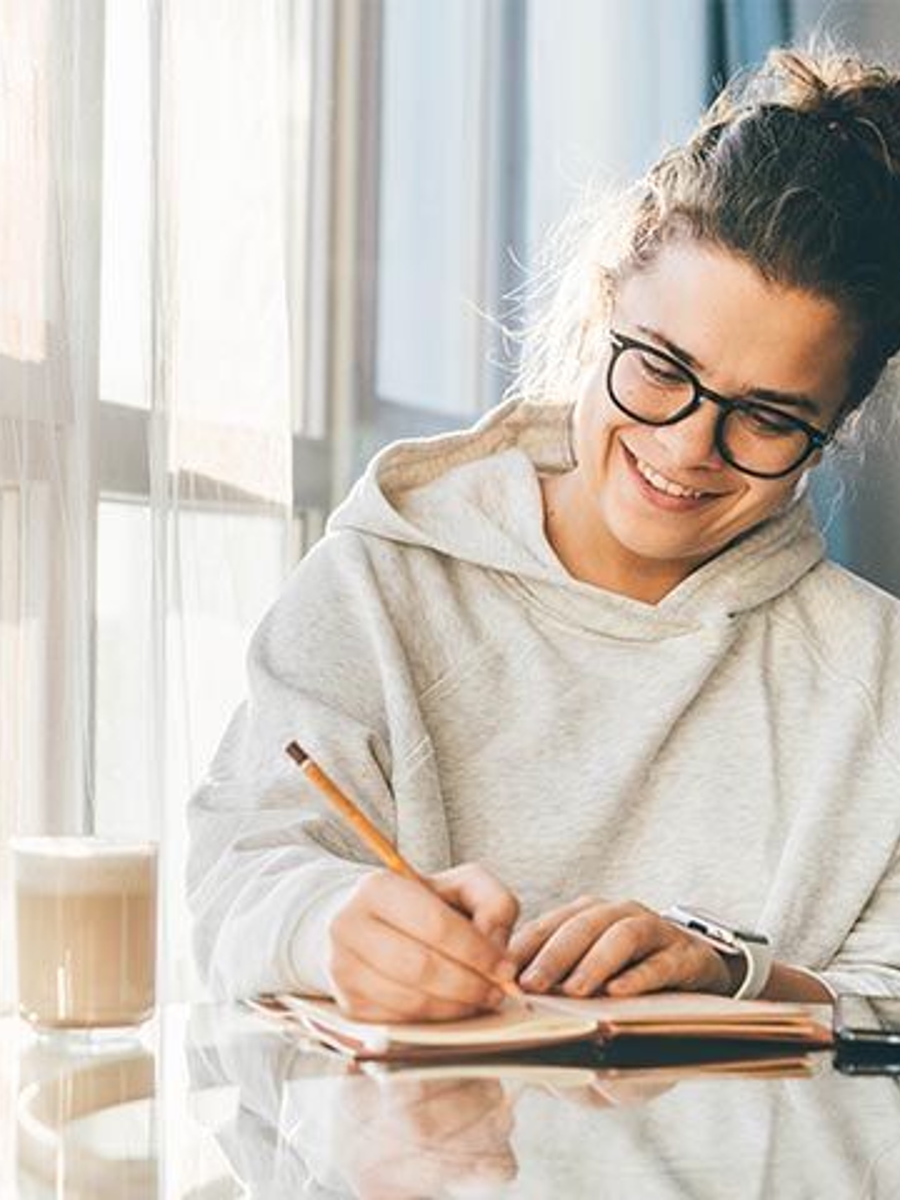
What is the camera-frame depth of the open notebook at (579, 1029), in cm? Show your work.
Edges: (293, 1029), (832, 1029)
Real span across the view ≈ 26.0 cm
Apparent span = 832 − 293 = 539 px
Focal length ≈ 2180 px
Depth = focal length × real span / apparent span = 2180 × 26.0 / 539 = 105.2 cm
